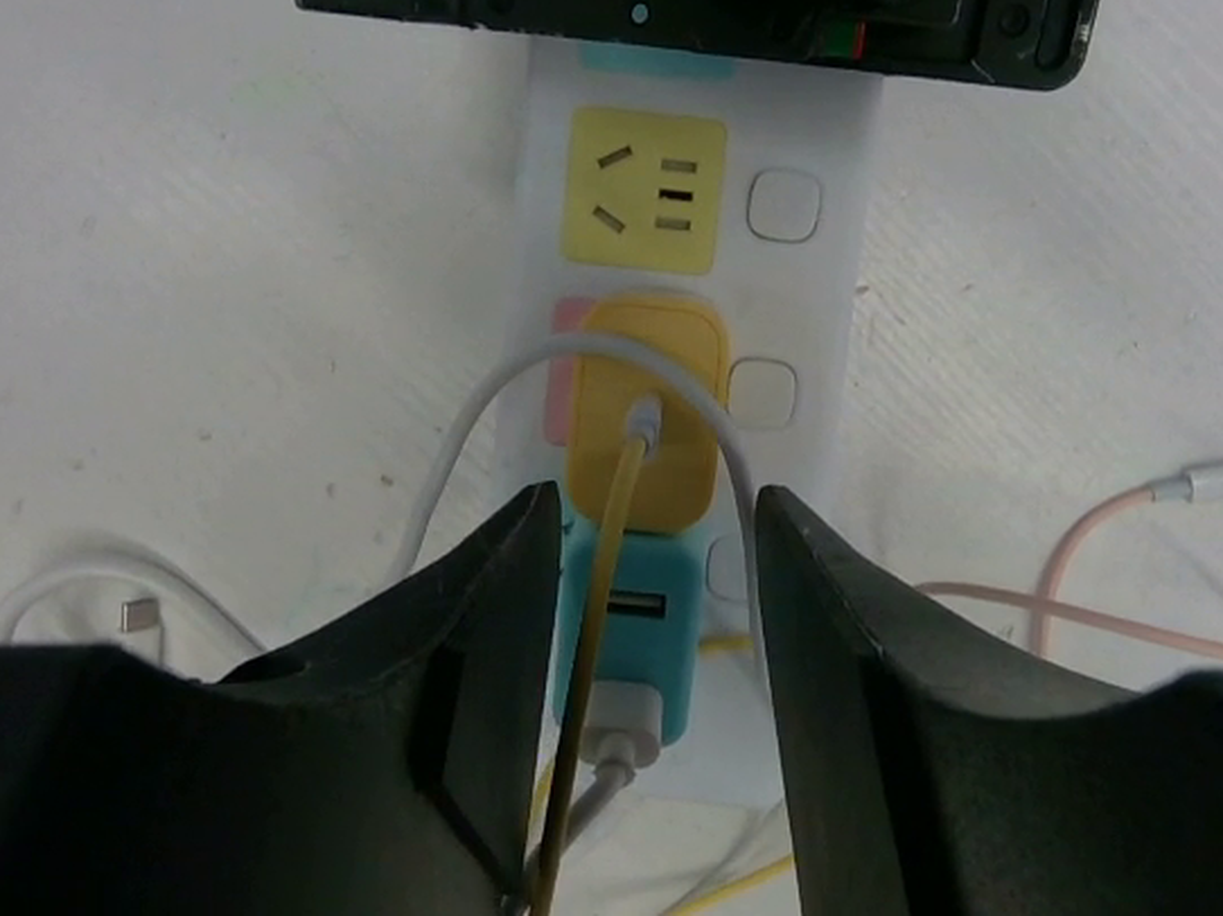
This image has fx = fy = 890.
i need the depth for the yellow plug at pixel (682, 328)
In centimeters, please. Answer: 19.5 centimeters
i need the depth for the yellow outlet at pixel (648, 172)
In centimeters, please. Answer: 19.3 centimeters
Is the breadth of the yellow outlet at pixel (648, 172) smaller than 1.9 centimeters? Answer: no
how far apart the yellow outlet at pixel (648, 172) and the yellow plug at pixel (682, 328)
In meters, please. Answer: 0.035 meters
